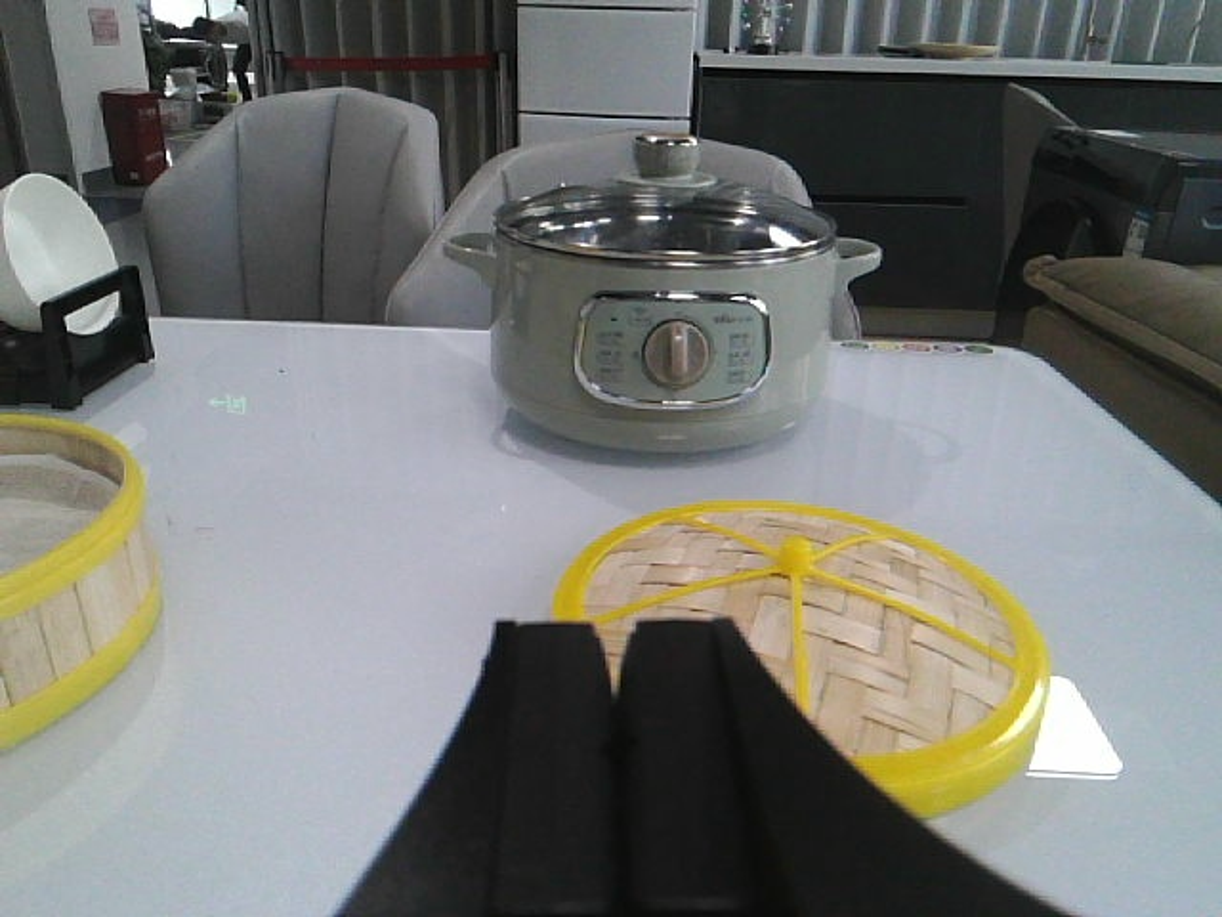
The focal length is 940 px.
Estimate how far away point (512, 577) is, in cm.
49.3
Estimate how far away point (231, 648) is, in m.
0.43
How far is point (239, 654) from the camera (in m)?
0.43
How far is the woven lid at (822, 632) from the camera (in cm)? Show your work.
Physical size ≈ 21.9 cm
Edge pixels: (603, 535), (1039, 729)
Size in pixels = √((1039 − 603)² + (729 − 535)²) = 477 px
Distance from the camera = focal length × physical size / size in pixels = 940 × 21.9 / 477 = 43.2 cm
